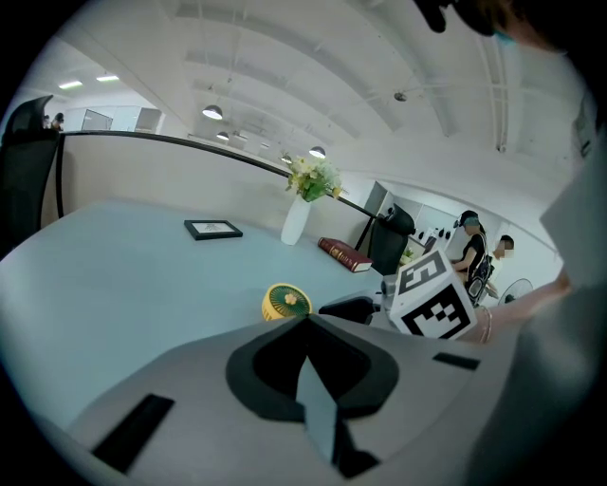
Find the real distance, not the image one, between pixel (x=255, y=183) and the fan @ (x=285, y=302). [cm]
About 50.9 cm
For this image, determine the depth of the fan @ (x=285, y=302). [cm]
About 20.4 cm
Estimate depth: pixel (x=409, y=243). [cm]
About 144.5 cm
Need depth of pixel (x=194, y=253) from the camera. [cm]
About 27.0 cm
